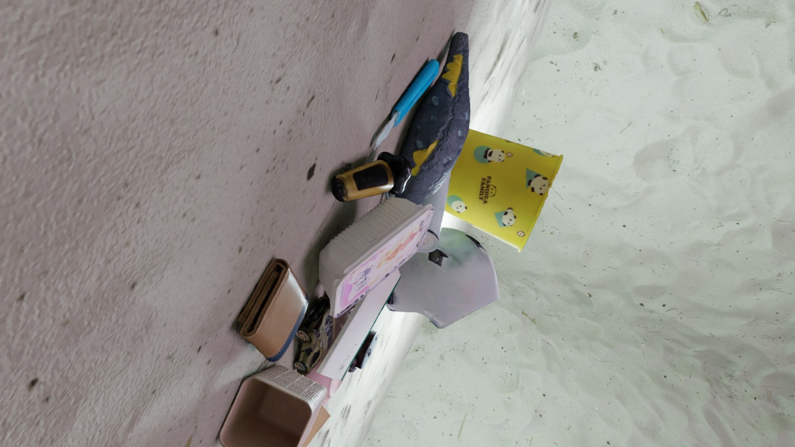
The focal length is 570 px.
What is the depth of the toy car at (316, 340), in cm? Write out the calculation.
Edges: (329, 303), (293, 367)
Real span across the line of sight: about 10.8 cm
Span in the image = sqrt((329 - 293)^2 + (367 - 303)^2) = 73 px
Distance = focal length * real span / span in the image = 570 * 10.8 / 73 = 84.3 cm
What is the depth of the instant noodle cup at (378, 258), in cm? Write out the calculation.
Edges: (325, 292), (430, 205)
Real span across the line of sight: about 18.2 cm
Span in the image = sqrt((430 - 325)^2 + (292 - 205)^2) = 136 px
Distance = focal length * real span / span in the image = 570 * 18.2 / 136 = 76.3 cm
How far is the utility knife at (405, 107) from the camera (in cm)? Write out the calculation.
Edges: (438, 61), (373, 148)
Real span across the line of sight: about 15.3 cm
Span in the image = sqrt((438 - 373)^2 + (148 - 61)^2) = 109 px
Distance = focal length * real span / span in the image = 570 * 15.3 / 109 = 80.0 cm
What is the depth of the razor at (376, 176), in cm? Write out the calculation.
Edges: (330, 181), (411, 171)
Real span across the line of sight: about 10.2 cm
Span in the image = sqrt((411 - 330)^2 + (181 - 171)^2) = 82 px
Distance = focal length * real span / span in the image = 570 * 10.2 / 82 = 70.9 cm
